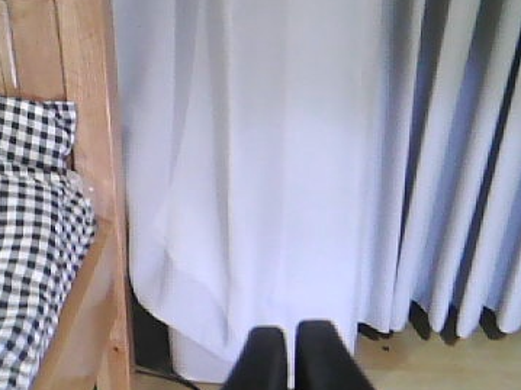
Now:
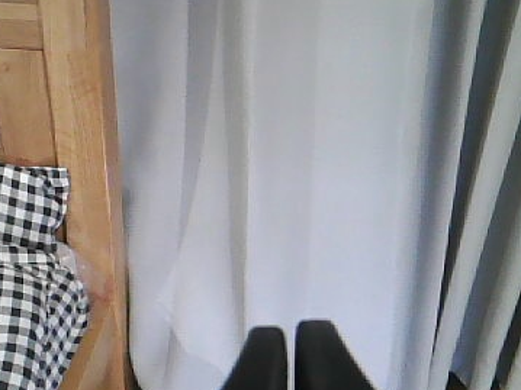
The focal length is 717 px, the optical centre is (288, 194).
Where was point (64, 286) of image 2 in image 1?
[74, 201]
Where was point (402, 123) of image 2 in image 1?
[361, 65]
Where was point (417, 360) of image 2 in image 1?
[382, 286]
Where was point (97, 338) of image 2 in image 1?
[103, 249]
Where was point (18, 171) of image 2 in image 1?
[32, 105]
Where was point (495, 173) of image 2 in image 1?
[445, 114]
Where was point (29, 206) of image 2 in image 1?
[43, 134]
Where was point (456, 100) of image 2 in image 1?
[409, 48]
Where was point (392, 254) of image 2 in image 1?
[355, 182]
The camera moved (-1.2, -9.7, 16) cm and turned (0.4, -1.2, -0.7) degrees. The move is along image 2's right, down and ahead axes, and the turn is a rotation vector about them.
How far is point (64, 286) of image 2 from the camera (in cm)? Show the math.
Same point in image 1: (74, 201)
Lens distortion: small
Corrected for the turn = (74, 201) rotated by (-0.4, 1.2, 0.7) degrees = (90, 203)
Disparity in y = 203 - 286 = -83 px
Pixels from centre = 203 - 194 = 9 px
Depth = (focal length · move down - pixels from centre · move ahead) / disparity = (717 · (-9.7) - 9 · 16) / (-83) = (-6954.9 - 144) / (-83) = -7098.9 / (-83) = 85.5 cm
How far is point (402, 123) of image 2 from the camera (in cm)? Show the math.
Same point in image 1: (361, 65)
Lens distortion: small
Corrected for the turn = (361, 65) rotated by (-0.4, 1.2, 0.7) degrees = (378, 71)
Disparity in y = 71 - 123 = -52 px
Pixels from centre = 71 - 194 = -123 px
Depth = (focal length · move down - pixels from centre · move ahead) / disparity = (717 · (-9.7) - (-123) · 16) / (-52) = (-6954.9 - (-1968)) / (-52) = -4986.9 / (-52) = 95.9 cm
